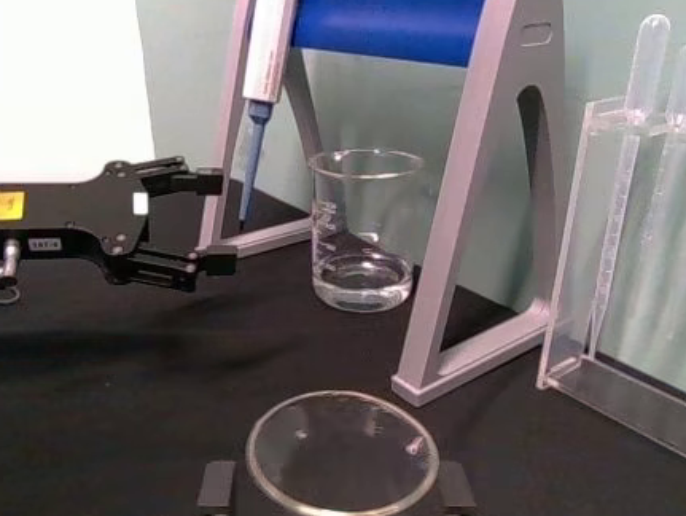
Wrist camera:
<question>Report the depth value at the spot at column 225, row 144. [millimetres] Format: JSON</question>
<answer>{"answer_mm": 555}</answer>
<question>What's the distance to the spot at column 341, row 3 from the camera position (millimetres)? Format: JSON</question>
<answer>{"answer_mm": 462}</answer>
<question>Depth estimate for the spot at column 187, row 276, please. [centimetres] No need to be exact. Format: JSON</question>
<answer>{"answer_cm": 35}</answer>
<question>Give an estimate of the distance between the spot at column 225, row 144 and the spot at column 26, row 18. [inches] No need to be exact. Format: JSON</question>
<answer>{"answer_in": 21}</answer>
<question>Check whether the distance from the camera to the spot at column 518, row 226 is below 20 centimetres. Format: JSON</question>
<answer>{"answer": false}</answer>
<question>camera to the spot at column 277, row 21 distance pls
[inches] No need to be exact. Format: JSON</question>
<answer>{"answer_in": 19}</answer>
